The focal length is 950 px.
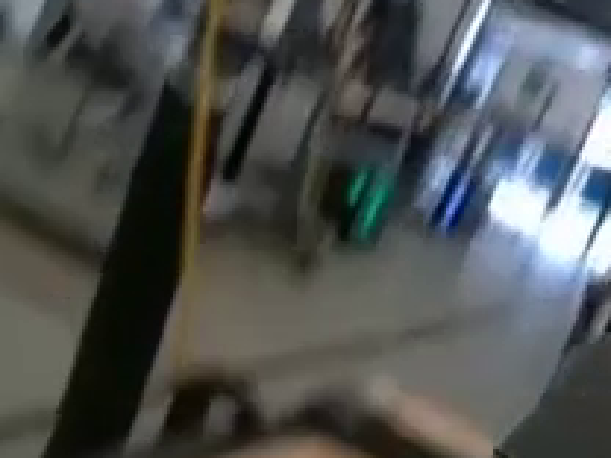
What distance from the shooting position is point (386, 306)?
12.783 feet

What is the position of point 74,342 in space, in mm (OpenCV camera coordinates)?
(-613, 314, 2883)

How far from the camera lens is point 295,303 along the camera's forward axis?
11.787 ft

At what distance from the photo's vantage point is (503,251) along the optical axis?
15.790ft

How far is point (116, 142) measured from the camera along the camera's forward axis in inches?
175.43

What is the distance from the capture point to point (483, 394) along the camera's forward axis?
322.4cm

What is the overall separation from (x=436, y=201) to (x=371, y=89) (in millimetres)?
686

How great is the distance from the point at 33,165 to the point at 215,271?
3.947ft

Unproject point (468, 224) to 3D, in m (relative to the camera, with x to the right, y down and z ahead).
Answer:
(0.847, -0.023, 4.911)

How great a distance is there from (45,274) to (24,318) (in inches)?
15.14

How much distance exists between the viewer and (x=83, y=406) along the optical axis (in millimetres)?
2041

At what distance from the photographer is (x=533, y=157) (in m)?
4.71

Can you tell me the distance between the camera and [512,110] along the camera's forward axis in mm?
4738

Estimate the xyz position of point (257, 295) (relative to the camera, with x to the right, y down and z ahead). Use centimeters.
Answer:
(-15.4, 23.7, 358.1)

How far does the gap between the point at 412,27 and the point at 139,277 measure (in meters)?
3.23

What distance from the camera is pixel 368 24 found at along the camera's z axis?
16.015 feet
